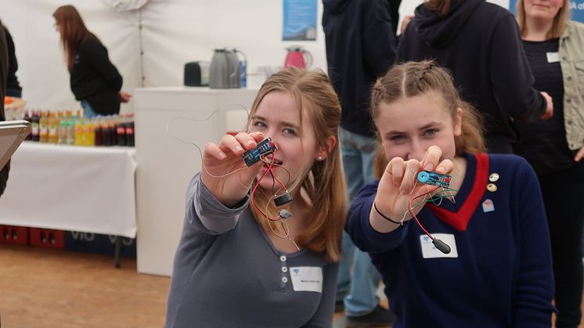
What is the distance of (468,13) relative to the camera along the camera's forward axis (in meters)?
2.39

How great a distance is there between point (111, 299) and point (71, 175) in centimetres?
97

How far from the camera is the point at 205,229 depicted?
1.44 m

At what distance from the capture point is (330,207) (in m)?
1.65

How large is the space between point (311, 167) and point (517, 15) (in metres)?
1.57

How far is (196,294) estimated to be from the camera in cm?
150

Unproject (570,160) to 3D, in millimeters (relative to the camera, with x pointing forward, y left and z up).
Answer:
(2668, -1101, 12)

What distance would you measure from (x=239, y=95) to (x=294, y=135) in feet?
8.25

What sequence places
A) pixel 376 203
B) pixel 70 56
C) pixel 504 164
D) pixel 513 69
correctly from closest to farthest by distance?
pixel 376 203 < pixel 504 164 < pixel 513 69 < pixel 70 56

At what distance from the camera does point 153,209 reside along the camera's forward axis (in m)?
4.09

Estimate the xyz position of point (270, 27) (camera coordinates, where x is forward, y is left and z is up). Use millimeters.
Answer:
(5434, 174, 1098)

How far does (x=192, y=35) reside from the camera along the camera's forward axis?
18.8 feet

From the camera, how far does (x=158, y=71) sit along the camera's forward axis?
5.99m

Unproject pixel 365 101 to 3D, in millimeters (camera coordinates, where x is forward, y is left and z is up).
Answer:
(3133, -344, 291)

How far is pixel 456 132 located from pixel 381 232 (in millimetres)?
394

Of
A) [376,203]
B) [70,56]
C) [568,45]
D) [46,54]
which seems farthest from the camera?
[46,54]

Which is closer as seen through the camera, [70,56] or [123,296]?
[123,296]

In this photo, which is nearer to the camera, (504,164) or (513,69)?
(504,164)

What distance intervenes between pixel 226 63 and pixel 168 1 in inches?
79.1

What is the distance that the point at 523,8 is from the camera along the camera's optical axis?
2.81 meters

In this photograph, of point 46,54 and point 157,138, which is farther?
point 46,54

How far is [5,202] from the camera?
443 cm

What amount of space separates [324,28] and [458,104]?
173 cm
